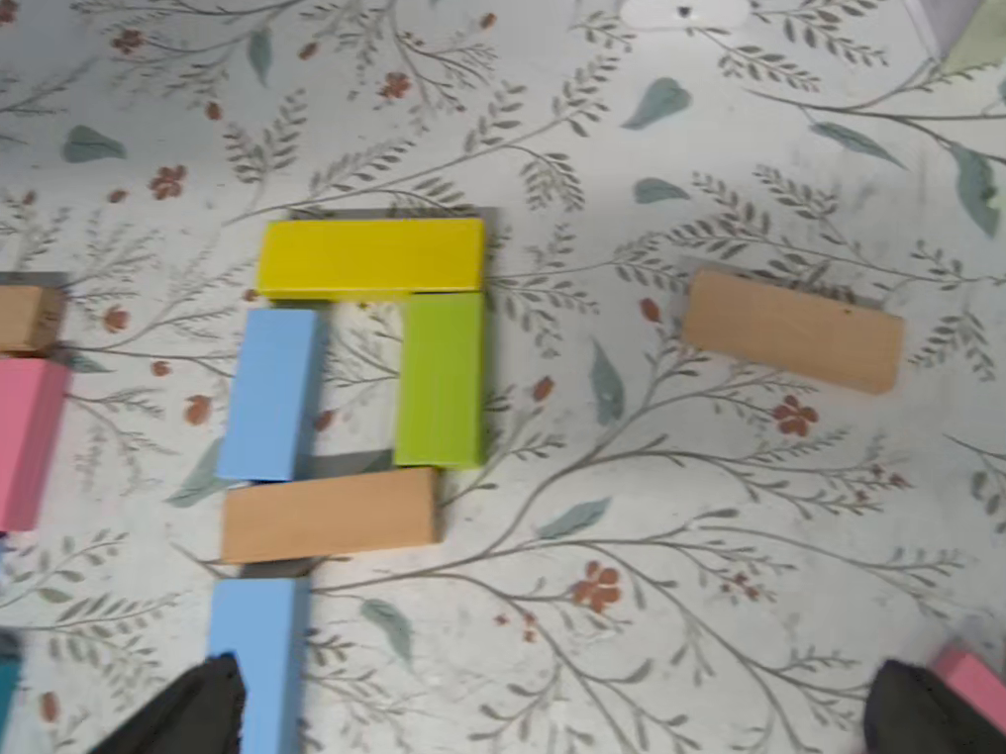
(1) What is the length of the loose tan block at its widest or tallest, whichever is longer? Use mm. Reply in plain English.
Solution: Best guess, 77 millimetres.
(2) Tell me the width of the loose tan block in the real world. Use mm. Reply in plain English.
Solution: I'd say 28 millimetres.
